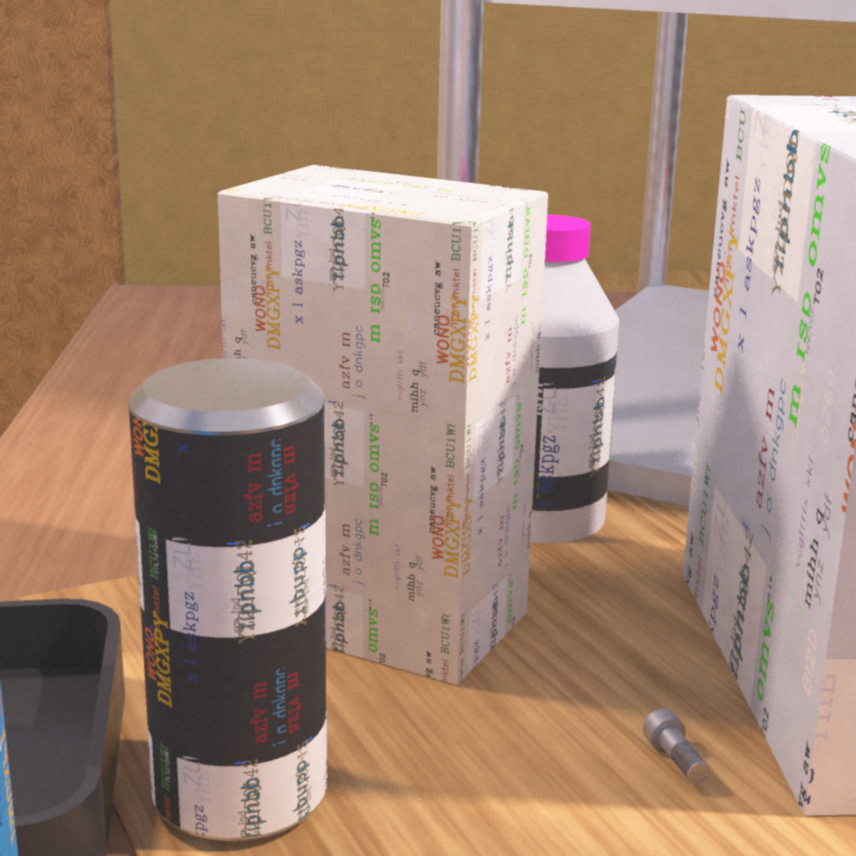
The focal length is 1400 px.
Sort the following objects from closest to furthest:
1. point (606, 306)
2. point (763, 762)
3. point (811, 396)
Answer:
1. point (811, 396)
2. point (763, 762)
3. point (606, 306)

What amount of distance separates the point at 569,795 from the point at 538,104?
11.433ft

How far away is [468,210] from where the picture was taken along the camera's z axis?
1.487ft

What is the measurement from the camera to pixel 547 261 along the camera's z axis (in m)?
0.577

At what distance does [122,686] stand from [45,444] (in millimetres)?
260

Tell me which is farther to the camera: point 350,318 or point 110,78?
point 110,78

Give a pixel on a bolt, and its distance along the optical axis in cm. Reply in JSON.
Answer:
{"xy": [674, 744], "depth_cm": 44.4}

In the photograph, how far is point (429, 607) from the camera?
487 millimetres

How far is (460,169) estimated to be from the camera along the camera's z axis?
0.634 metres

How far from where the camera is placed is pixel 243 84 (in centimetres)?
357.5

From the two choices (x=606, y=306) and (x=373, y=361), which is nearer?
(x=373, y=361)

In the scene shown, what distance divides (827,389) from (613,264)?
3626 millimetres

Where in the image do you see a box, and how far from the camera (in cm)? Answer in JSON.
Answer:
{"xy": [404, 392], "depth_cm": 46.4}

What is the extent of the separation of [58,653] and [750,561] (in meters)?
0.243

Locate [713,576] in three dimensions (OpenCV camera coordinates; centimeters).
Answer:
(10.8, 5.6, 52.9)

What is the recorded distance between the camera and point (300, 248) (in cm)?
46.5

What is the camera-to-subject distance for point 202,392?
0.374 metres

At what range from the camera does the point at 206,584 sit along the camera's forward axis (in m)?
0.374

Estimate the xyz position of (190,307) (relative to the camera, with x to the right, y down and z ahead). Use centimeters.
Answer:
(-16.0, -8.1, 94.4)
